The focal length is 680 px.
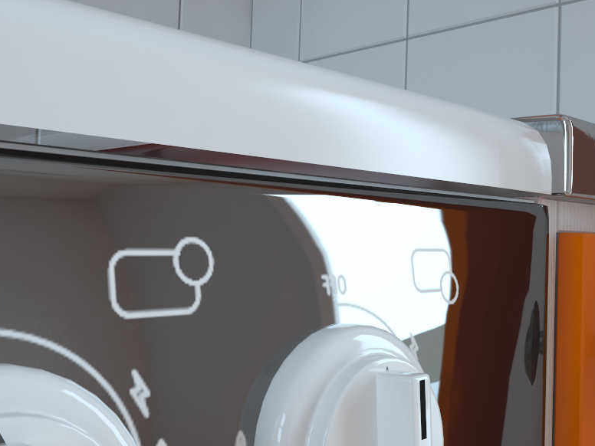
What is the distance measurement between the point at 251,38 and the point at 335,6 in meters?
0.18

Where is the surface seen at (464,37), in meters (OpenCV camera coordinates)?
(0.18, -0.20, 0.73)

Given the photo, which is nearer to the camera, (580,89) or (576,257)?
(576,257)

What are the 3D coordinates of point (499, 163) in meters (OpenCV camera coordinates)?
(0.07, -0.02, 0.23)

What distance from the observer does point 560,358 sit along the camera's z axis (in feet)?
0.94

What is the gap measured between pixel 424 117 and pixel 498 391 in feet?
0.31

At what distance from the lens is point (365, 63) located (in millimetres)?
834

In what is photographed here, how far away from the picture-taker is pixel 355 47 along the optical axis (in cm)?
85

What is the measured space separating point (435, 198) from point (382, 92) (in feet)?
0.12

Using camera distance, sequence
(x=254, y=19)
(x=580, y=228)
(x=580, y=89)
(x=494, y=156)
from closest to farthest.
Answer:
(x=494, y=156) → (x=580, y=228) → (x=580, y=89) → (x=254, y=19)

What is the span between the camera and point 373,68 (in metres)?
0.82

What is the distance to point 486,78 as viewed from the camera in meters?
0.71

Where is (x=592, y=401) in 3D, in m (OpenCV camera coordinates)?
(0.12, 0.07, 0.28)

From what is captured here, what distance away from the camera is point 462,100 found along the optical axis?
728 millimetres

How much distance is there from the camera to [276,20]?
0.96 meters

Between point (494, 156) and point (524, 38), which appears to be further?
point (524, 38)

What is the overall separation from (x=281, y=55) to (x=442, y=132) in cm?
77

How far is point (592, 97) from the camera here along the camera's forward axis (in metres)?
0.62

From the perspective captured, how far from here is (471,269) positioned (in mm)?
217

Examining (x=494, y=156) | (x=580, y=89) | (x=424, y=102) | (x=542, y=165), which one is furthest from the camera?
(x=580, y=89)

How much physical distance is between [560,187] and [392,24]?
1.89 ft

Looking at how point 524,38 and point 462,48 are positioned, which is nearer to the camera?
point 524,38

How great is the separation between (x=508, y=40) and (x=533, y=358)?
0.52 metres
